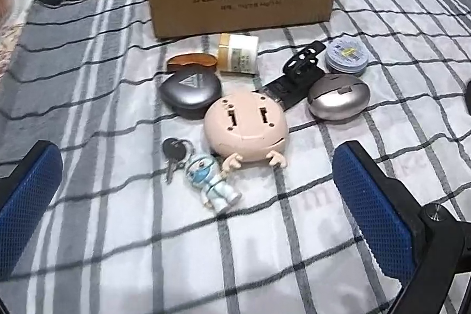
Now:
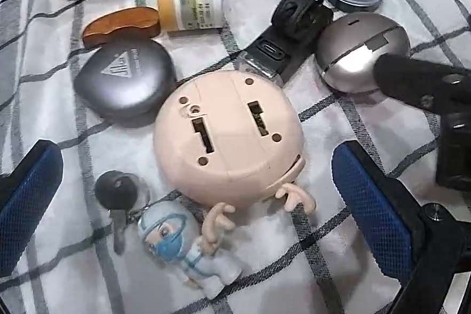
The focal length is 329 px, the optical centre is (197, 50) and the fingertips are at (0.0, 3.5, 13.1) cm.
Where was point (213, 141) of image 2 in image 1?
[237, 120]
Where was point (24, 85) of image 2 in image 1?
[122, 84]
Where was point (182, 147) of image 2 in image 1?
[220, 121]
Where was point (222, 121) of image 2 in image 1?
[244, 113]
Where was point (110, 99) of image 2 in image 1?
[182, 98]
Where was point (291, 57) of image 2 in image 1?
[291, 92]
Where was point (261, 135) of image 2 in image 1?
[263, 122]
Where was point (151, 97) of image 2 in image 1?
[206, 101]
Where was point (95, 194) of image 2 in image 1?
[161, 149]
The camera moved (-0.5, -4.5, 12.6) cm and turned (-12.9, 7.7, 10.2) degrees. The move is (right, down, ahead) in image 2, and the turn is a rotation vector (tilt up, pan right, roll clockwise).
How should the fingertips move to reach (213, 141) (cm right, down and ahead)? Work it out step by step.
Same point in image 1: (237, 120)
Lens distortion: small
With the camera's turn undone = (237, 120) rotated by (12.9, -7.7, -10.2) degrees = (197, 41)
Parallax in y = 41 - 141 = -100 px
Pixels from centre = 41 - 50 = -9 px
Depth = (focal length × move down - pixels from centre × move ahead) / parallax = (329 × (-4.5) - (-9) × 12.6) / (-100) = (-1480.5 - (-113.4)) / (-100) = -1367.1 / (-100) = 13.7 cm
Right of the camera = (x - centre x) × depth / focal length = (213 - 197) × 13.7 / 329 = 0.7 cm
Down from the camera = (y - centre y) × depth / focal length = (141 - 50) × 13.7 / 329 = 3.8 cm
From the fingertips = (right, down, depth) - fingertips = (0.7, 3.8, 13.7) - (0.0, 3.5, 13.1) = (0.7, 0.3, 0.6) cm
Between the fingers? maybe
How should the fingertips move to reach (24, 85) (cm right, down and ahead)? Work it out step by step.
Same point in image 1: (122, 84)
Lens distortion: large, but it mostly cancels out here
With the camera's turn undone = (122, 84) rotated by (12.9, -7.7, -10.2) degrees = (75, 27)
Parallax in y = 27 - 85 = -58 px
Pixels from centre = 27 - 50 = -23 px
Depth = (focal length × move down - pixels from centre × move ahead) / parallax = (329 × (-4.5) - (-23) × 12.6) / (-58) = (-1480.5 - (-289.8)) / (-58) = -1190.7 / (-58) = 20.5 cm
Right of the camera ≈ -12.0 cm
Down from the camera ≈ 2.4 cm
From the fingertips = (right, down, depth) - fingertips = (-12.0, 2.4, 20.5) - (0.0, 3.5, 13.1) = (-12.0, -1.1, 7.4) cm
Between the fingers? no
